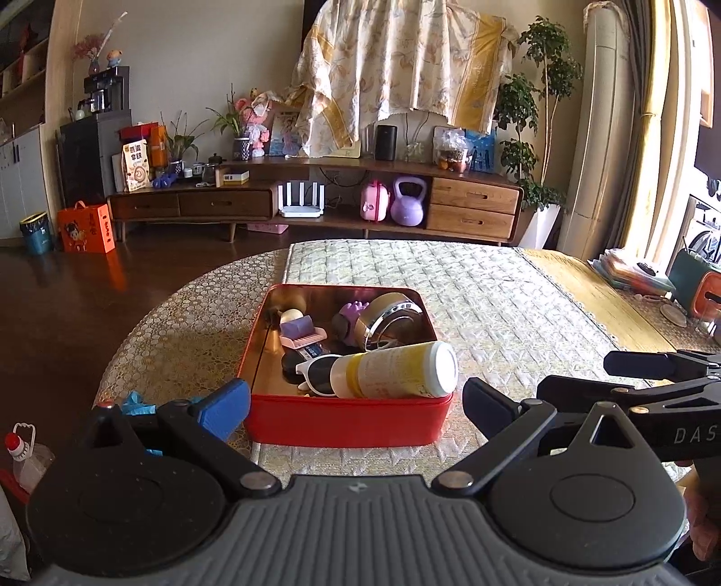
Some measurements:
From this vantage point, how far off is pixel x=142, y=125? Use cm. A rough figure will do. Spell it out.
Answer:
one hundred sixty-five centimetres
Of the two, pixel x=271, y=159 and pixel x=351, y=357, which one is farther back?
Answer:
pixel x=271, y=159
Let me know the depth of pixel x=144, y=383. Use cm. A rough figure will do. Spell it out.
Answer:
thirty-two centimetres
